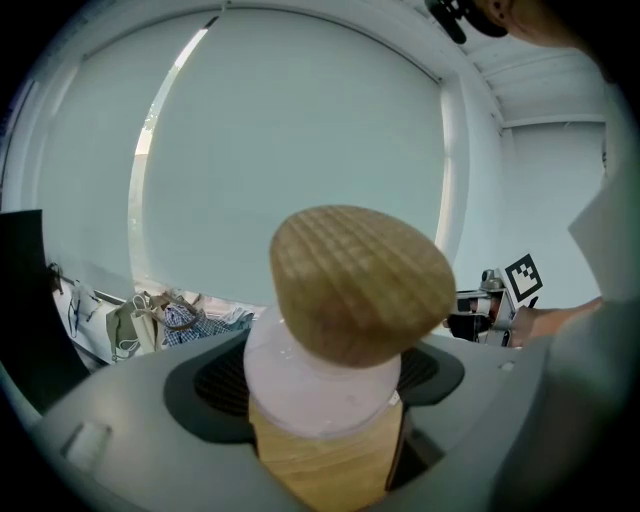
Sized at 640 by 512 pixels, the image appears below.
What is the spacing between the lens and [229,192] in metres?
0.570

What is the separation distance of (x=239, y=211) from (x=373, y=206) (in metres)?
0.641

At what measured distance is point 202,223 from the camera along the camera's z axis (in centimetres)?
57.1

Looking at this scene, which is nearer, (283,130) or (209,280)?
(283,130)

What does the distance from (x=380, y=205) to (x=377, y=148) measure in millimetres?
307

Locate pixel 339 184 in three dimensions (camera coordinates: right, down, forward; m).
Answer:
(0.093, -0.334, 0.675)

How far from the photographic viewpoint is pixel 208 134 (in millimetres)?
472

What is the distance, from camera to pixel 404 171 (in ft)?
2.373

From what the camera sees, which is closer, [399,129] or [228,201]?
[228,201]

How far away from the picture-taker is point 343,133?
61.5 cm

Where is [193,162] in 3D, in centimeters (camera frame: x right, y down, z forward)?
(-56.0, -41.0, 48.9)

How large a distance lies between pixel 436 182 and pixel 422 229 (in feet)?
1.121

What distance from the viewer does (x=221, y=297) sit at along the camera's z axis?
67.0 centimetres

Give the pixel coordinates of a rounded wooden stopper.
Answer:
(357, 282)

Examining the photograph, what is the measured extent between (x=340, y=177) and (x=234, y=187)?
1.583ft

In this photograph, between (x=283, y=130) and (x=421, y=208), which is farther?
(x=421, y=208)

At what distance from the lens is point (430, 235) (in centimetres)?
82.9

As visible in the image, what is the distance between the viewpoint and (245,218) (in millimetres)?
615
